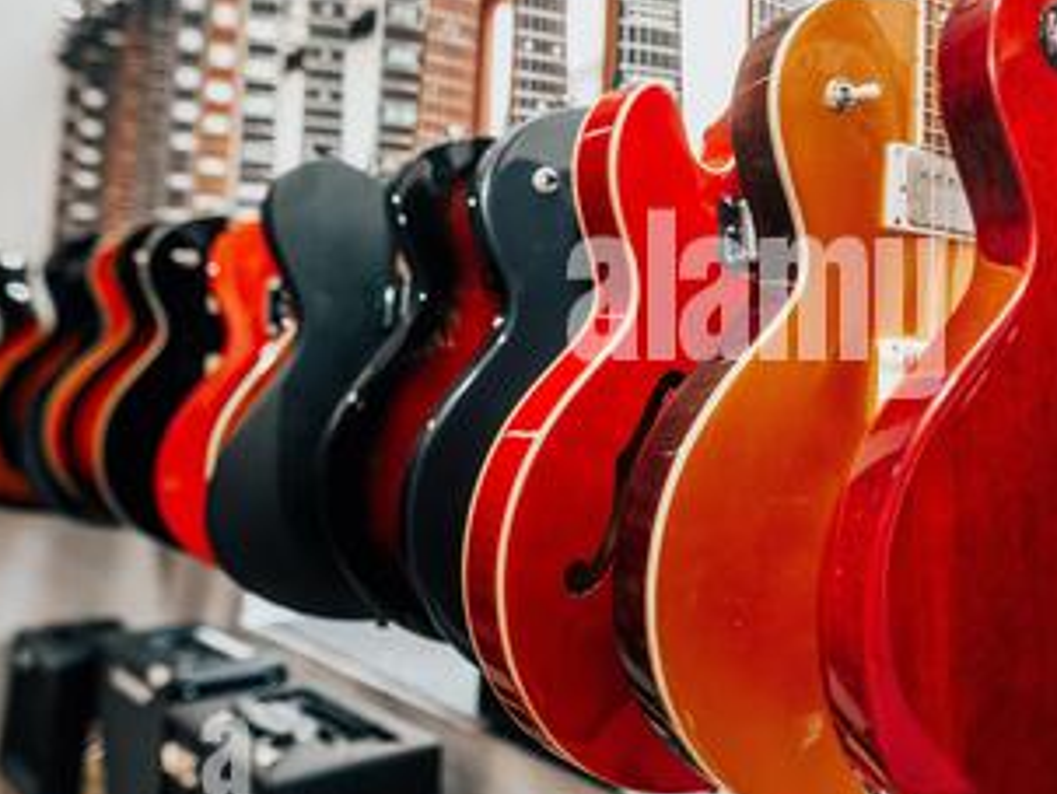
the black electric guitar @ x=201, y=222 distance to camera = 234 cm
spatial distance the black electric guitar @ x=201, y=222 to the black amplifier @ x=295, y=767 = 76 cm
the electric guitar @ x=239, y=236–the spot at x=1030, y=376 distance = 133 cm
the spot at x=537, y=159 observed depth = 152 cm
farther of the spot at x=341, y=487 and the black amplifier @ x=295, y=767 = The black amplifier @ x=295, y=767
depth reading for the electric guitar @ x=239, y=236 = 217 cm
